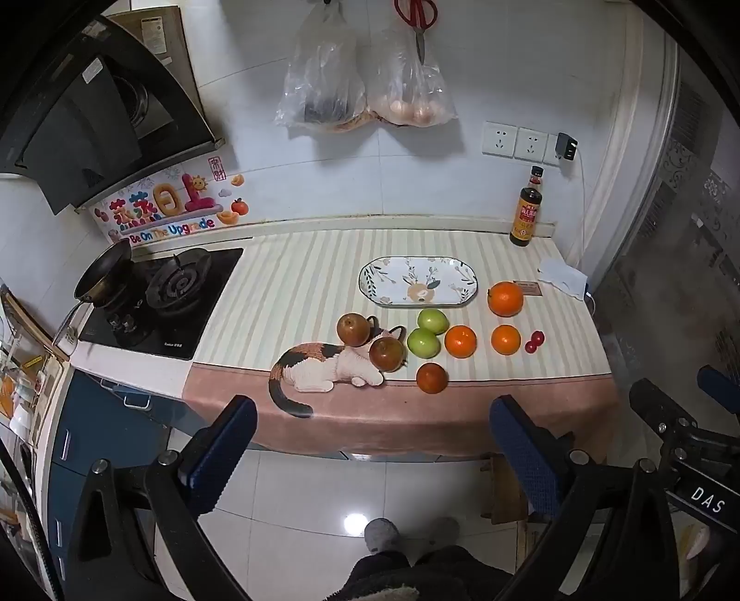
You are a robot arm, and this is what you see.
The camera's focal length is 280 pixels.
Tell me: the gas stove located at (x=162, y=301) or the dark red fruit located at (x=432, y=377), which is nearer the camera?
the dark red fruit

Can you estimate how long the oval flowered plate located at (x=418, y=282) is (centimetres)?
28.2 cm

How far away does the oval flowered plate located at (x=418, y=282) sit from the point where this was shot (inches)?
26.0 in

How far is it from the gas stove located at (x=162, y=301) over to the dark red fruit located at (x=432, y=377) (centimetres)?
76.1 cm

